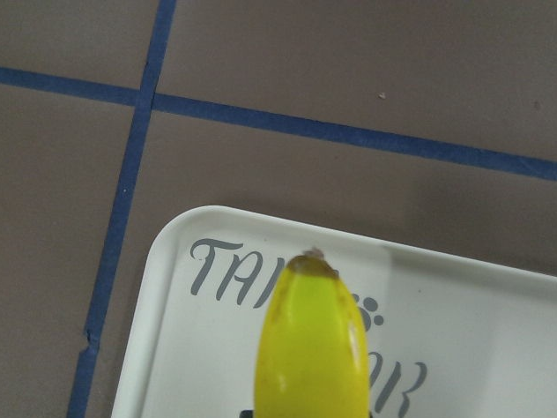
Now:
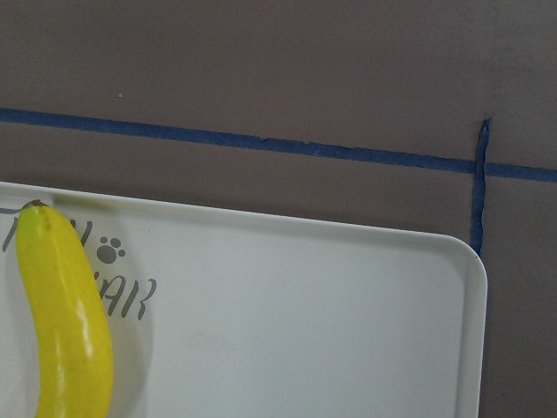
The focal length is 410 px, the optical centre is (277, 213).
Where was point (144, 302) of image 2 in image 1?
[408, 394]
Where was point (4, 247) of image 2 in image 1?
[219, 294]
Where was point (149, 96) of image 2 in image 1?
[423, 99]
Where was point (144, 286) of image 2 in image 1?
[410, 371]
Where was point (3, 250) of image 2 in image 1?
[218, 298]
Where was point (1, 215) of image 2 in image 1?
[216, 250]
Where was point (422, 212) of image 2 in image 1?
out of view
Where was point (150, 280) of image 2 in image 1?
[418, 364]
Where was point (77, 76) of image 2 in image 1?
[323, 67]
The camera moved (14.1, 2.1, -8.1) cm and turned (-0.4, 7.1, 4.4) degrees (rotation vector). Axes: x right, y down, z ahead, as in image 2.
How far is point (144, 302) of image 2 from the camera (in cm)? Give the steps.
In image 1: (408, 394)
Lens distortion: small
With the camera's turn undone = (408, 394) rotated by (0.4, -7.1, -4.4) degrees = (366, 376)
Disparity in x = 366 − 144 = 222 px
Pixels from centre = 366 − 277 = 89 px
Depth = (focal length × move right − pixels from centre × move ahead) ÷ disparity = (410 × 14.1 − 89 × (-8.1)) ÷ 222 = (5781 − (-720.9)) ÷ 222 = 6501.9 ÷ 222 = 29.3 cm
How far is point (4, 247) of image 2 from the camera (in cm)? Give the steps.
In image 1: (219, 294)
Lens distortion: small
With the camera's turn undone = (219, 294) rotated by (0.4, -7.1, -4.4) degrees = (173, 299)
Disparity in x = 173 − 4 = 169 px
Pixels from centre = 173 − 277 = -104 px
Depth = (focal length × move right − pixels from centre × move ahead) ÷ disparity = (410 × 14.1 − (-104) × (-8.1)) ÷ 169 = (5781 − 842.4) ÷ 169 = 4938.6 ÷ 169 = 29.2 cm
